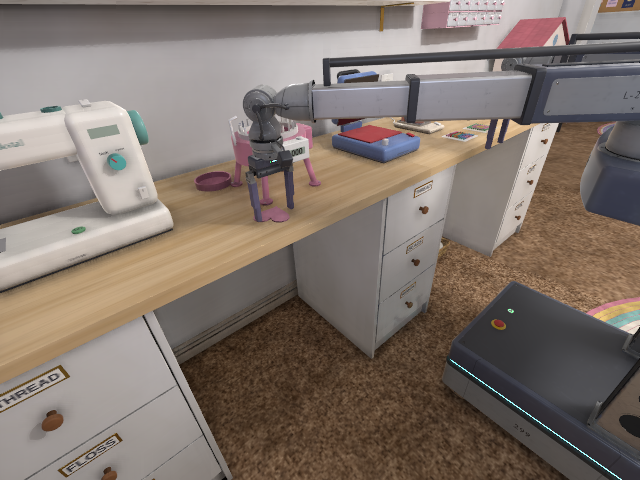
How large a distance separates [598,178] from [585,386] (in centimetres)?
71.6

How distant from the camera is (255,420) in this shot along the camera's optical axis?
3.753ft

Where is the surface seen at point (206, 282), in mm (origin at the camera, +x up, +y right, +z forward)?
(-83, -221, 609)

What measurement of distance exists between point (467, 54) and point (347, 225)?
2.125ft

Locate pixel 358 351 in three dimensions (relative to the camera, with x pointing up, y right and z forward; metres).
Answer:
(-0.488, 0.168, 1.370)

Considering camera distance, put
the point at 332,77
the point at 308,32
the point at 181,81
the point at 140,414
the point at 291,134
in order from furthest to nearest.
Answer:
the point at 332,77, the point at 308,32, the point at 181,81, the point at 291,134, the point at 140,414

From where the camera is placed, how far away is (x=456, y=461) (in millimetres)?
1008

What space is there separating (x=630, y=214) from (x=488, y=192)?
127.6 cm

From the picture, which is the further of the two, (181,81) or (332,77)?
(332,77)

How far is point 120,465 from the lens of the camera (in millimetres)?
676

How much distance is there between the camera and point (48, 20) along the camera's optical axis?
0.719m

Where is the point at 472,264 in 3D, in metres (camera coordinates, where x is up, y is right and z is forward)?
(-0.143, 0.891, 1.830)

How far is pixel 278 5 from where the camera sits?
103.4cm

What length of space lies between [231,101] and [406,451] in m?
1.310

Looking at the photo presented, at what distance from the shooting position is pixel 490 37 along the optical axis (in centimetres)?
191.5

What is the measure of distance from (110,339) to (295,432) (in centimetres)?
80.1

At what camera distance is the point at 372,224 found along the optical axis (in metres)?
0.997

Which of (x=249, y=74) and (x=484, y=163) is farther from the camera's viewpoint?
(x=484, y=163)

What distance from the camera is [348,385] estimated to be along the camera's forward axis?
1.241 meters

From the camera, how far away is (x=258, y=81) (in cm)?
109.3

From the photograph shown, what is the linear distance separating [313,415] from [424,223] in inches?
32.01

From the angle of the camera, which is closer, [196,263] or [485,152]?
[196,263]

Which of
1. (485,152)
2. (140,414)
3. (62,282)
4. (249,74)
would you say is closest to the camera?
(62,282)
